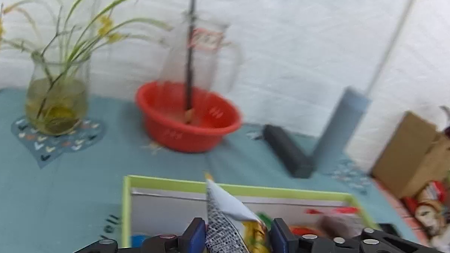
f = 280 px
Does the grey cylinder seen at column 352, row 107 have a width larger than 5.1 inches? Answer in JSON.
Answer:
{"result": false}
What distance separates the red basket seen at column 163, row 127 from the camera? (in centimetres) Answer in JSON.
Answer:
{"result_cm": 41.4}
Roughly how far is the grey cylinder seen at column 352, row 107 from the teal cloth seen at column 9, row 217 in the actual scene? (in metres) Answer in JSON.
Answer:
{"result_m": 0.569}
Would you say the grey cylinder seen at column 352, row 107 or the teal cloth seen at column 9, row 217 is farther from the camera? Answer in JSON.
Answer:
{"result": "grey cylinder"}
